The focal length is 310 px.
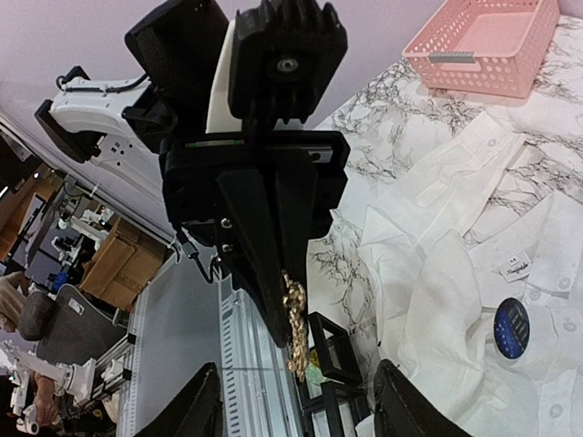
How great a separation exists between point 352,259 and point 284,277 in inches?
11.45

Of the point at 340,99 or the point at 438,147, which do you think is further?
the point at 340,99

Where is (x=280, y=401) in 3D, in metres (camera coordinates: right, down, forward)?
(-0.017, 0.243, 0.362)

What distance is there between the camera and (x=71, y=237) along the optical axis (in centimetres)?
309.7

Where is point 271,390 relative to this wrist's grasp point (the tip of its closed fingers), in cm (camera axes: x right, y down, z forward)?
(-3.0, 18.4, 28.7)

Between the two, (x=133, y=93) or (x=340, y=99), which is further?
(x=340, y=99)

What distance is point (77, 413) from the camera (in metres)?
0.955

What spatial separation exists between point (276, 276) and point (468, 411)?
188mm

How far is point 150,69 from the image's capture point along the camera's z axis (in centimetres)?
17.0

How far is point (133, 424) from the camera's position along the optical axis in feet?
1.767

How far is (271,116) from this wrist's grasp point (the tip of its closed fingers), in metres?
0.095

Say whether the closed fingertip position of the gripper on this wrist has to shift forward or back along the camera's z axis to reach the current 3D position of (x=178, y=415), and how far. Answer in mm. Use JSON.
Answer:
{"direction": "back", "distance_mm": 32}

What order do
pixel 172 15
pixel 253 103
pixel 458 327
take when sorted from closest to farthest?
pixel 253 103
pixel 172 15
pixel 458 327

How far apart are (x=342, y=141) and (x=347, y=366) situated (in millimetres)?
248

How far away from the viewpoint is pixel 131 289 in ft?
2.866

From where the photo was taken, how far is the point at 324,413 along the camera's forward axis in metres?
0.298

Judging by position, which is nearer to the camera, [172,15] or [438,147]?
[172,15]

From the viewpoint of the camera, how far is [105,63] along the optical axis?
1.650 ft

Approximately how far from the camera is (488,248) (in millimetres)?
278

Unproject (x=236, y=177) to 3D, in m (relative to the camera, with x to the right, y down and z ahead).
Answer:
(-0.025, -0.018, 0.135)

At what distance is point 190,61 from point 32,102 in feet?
2.079

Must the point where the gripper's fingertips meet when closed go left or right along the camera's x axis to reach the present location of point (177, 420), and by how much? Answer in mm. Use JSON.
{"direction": "left", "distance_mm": 29}

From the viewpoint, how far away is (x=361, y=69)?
635 millimetres

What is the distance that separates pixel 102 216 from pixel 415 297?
133.0 centimetres

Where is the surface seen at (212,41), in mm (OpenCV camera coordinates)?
(-49, -106, 163)

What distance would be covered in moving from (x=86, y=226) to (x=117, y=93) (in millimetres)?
1135

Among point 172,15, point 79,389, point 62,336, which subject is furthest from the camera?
point 62,336
